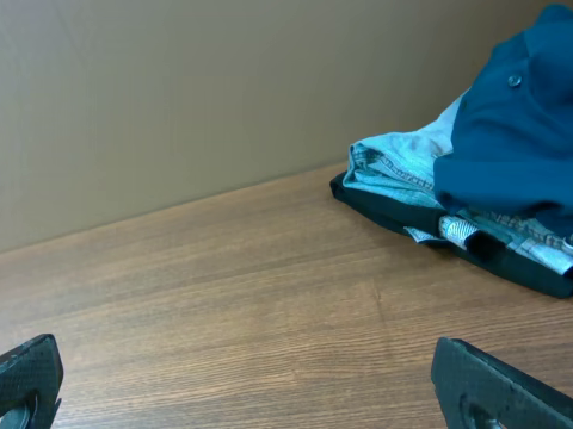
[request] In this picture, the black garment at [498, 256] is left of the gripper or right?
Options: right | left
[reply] right
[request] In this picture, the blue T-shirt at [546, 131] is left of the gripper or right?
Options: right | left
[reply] right
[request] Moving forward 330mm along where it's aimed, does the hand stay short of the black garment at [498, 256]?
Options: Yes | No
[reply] No
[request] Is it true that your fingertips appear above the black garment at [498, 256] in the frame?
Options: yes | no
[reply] no
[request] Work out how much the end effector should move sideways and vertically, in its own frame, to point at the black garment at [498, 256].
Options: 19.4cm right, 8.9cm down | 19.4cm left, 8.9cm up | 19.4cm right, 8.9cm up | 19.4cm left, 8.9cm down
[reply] 19.4cm right, 8.9cm down
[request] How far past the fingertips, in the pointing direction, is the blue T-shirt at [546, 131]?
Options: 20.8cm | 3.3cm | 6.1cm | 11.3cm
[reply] 20.8cm
